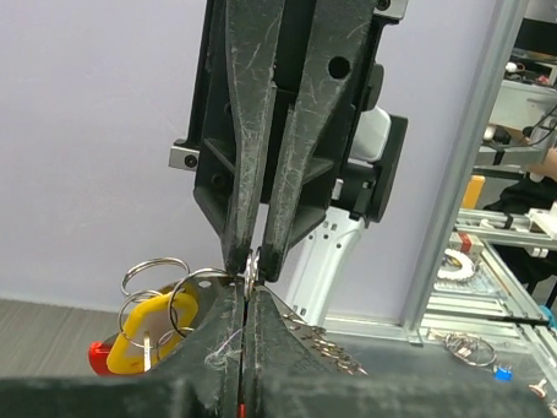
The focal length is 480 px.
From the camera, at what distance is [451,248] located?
3.811ft

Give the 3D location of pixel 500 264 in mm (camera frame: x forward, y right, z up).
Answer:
(1132, 512, -129)

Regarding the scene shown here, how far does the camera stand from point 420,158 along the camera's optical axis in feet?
2.50

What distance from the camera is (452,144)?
0.75m

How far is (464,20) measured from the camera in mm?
684

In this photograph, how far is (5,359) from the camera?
67.0 centimetres

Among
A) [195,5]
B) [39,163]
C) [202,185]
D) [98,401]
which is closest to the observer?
[98,401]

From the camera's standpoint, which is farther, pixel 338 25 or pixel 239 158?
pixel 338 25

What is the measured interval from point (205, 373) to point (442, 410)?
54 mm

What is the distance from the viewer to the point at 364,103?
220 millimetres

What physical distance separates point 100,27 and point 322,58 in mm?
606

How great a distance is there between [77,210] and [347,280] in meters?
0.48

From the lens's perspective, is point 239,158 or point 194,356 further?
point 239,158

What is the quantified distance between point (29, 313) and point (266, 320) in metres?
0.80

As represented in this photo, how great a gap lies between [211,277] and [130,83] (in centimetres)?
62.6

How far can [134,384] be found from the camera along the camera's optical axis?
0.04m

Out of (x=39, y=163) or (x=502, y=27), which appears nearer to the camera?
(x=502, y=27)

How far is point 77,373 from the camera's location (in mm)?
668

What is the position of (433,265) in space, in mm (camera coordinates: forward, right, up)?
(820, 261, -96)

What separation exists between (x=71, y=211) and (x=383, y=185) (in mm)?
534

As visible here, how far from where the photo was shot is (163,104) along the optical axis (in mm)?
721

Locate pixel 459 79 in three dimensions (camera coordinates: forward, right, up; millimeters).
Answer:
(716, 259, 185)

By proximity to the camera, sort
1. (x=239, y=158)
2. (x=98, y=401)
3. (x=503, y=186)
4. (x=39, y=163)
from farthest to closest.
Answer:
(x=503, y=186) > (x=39, y=163) > (x=239, y=158) > (x=98, y=401)
